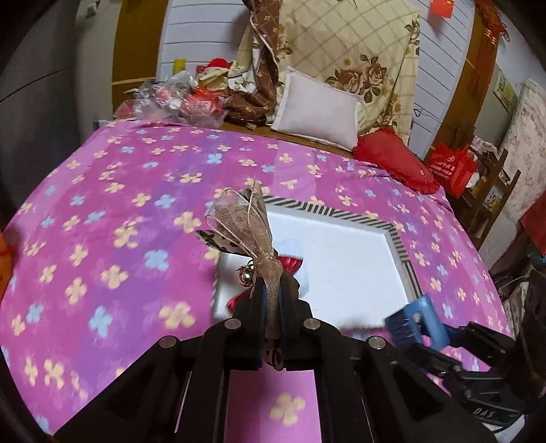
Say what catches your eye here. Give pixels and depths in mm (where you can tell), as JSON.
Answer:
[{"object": "small gold bell", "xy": [246, 275]}, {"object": "white pillow", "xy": [317, 109], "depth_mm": 815}, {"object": "red heart cushion", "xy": [396, 160], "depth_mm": 723}, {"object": "pink flowered sheet", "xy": [119, 204], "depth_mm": 317}]

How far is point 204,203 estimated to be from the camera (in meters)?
0.368

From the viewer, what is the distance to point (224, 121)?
79.1 centimetres

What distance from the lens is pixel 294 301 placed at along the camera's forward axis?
9.7 cm

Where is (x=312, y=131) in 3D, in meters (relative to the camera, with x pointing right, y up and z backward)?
(0.166, 0.421, -0.825)

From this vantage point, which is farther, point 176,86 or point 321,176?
point 176,86

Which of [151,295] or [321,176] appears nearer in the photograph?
[151,295]

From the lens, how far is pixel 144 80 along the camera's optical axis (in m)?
0.769

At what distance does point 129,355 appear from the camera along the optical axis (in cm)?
16.6

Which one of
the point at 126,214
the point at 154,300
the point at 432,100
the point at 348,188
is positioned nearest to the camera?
the point at 154,300

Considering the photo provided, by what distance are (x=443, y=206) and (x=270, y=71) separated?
953mm

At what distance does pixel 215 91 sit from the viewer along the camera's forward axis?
75.1 centimetres

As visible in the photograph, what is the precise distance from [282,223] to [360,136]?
82.3 cm

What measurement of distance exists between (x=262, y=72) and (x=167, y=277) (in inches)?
34.62

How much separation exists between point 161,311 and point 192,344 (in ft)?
0.627

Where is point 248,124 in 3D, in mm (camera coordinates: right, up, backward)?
(-101, 433, -787)

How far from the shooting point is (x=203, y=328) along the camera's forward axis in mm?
220

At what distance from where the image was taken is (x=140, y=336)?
18.8 cm
